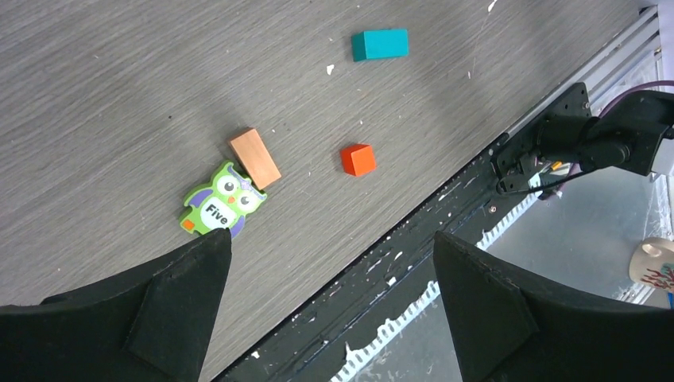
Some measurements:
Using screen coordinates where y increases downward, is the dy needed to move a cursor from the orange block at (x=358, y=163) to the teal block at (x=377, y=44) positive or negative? negative
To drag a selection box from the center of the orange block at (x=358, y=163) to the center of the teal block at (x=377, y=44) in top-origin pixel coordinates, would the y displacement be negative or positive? negative
